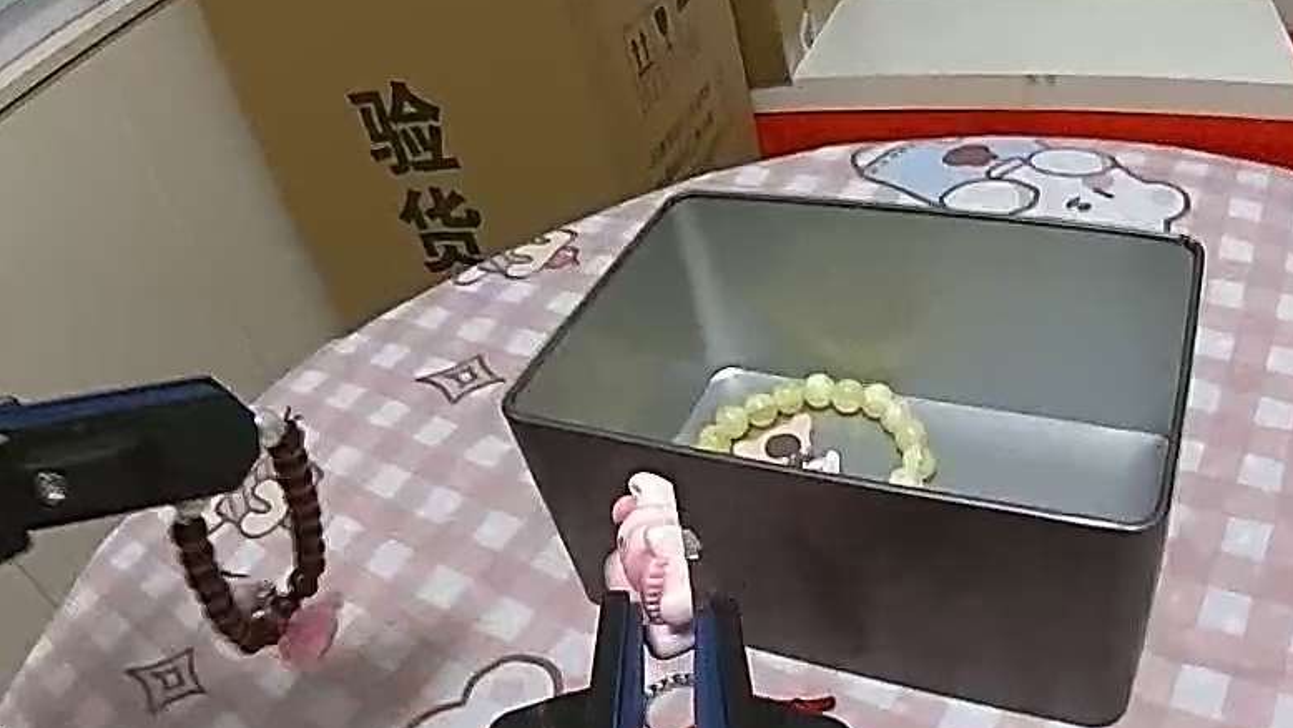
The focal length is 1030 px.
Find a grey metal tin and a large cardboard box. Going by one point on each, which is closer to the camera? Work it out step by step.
Grey metal tin: at (964, 602), depth ≈ 19.3 cm
Large cardboard box: at (499, 35), depth ≈ 84.4 cm
Comparison: 19.3 < 84.4
Closer: grey metal tin
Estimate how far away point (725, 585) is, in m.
0.229
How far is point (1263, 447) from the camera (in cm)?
24.5
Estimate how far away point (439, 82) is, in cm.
89.8
